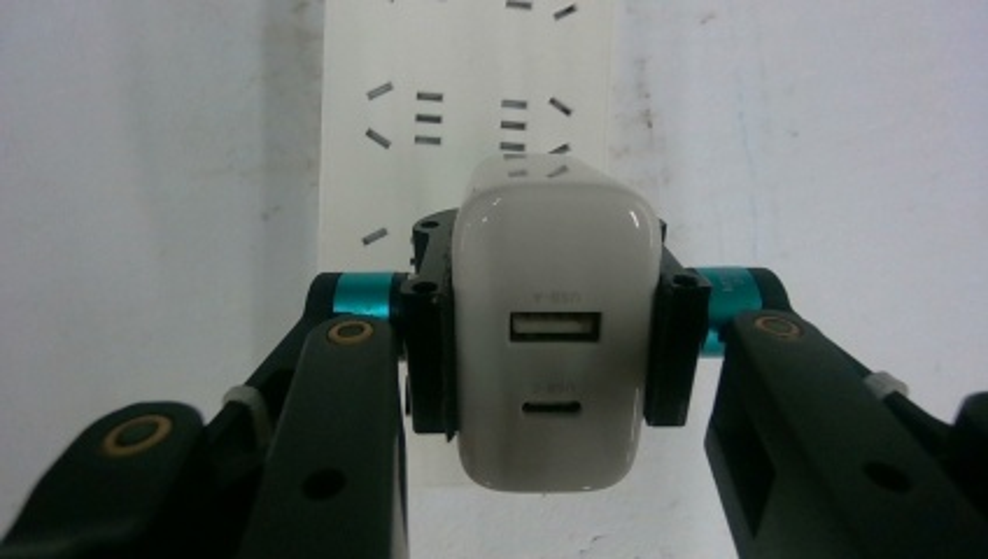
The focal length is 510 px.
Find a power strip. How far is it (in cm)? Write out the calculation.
Pixel: (464, 80)
Edge pixels: (322, 135), (607, 135)
Size in the image = 607 − 322 = 285 px
Real size ≈ 8.4 cm
Distance = focal length × real size / size in the image = 510 × 8.4 / 285 = 15.0 cm
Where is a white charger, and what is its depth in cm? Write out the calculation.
Pixel: (558, 231)
Edge pixels: (457, 322), (648, 322)
Size in the image = 648 − 457 = 191 px
Real size ≈ 3.2 cm
Distance = focal length × real size / size in the image = 510 × 3.2 / 191 = 8.5 cm
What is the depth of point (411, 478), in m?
0.151
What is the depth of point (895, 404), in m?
0.066
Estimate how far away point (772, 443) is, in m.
0.060
